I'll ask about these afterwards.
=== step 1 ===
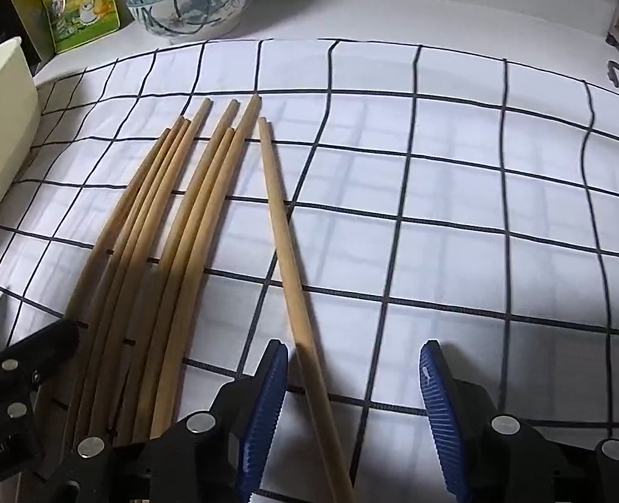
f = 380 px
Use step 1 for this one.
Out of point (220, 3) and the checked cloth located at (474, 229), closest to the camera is the checked cloth located at (474, 229).
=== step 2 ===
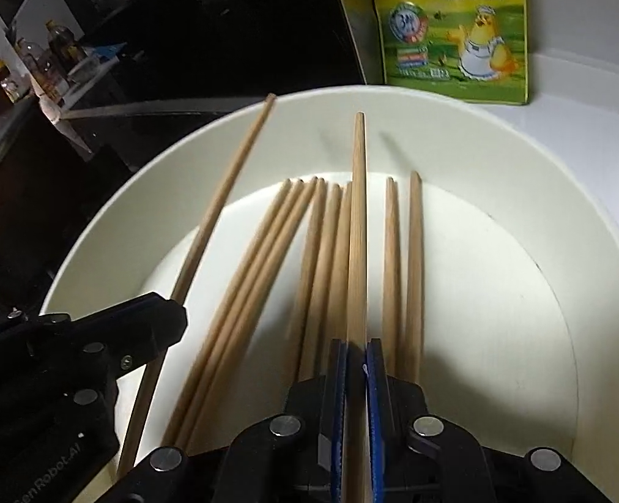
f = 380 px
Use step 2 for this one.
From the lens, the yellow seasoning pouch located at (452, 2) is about 23.0 cm away.
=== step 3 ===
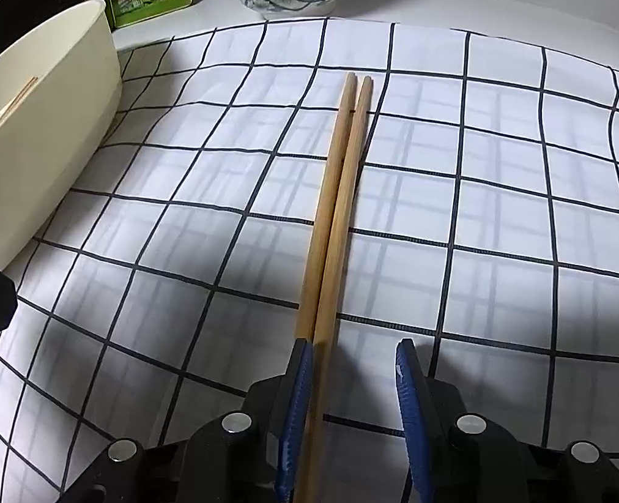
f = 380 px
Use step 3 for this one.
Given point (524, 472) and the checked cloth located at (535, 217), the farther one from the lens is the checked cloth located at (535, 217).
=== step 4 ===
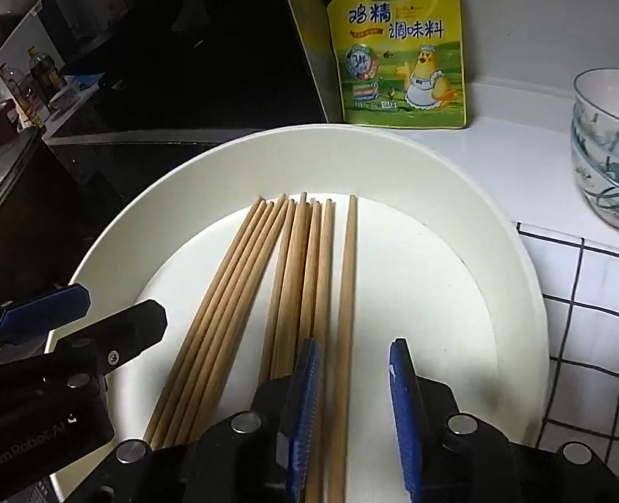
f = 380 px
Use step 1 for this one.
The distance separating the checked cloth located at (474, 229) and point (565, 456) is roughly 10.3 cm.
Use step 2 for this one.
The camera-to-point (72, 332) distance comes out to 11.2 cm.
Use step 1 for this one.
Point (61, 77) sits 27.6 cm from the camera.
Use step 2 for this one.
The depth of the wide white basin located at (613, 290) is 9.8 cm.
